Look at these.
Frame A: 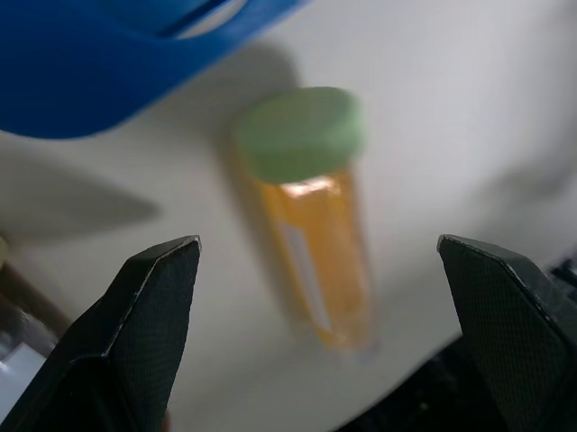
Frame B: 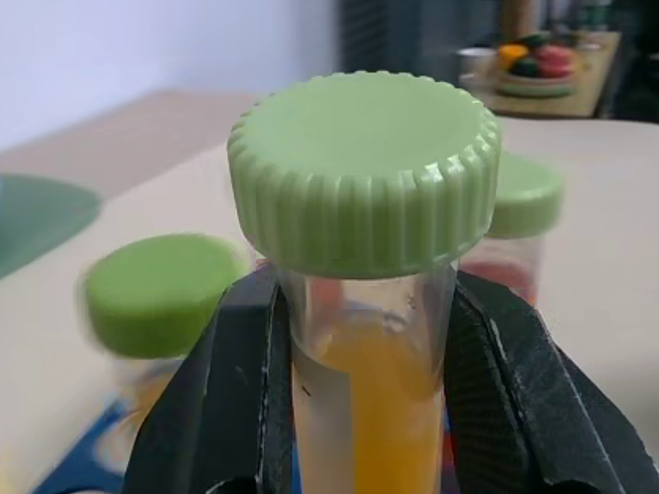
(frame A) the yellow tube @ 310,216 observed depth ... 0.112 meters
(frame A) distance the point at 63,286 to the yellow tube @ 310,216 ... 0.080 meters
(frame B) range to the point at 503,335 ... 0.074 meters
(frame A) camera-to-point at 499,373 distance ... 0.073 meters
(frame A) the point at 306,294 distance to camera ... 0.140 meters
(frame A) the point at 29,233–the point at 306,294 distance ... 0.093 meters
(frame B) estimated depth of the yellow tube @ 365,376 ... 0.084 meters
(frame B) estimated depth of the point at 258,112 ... 0.081 meters
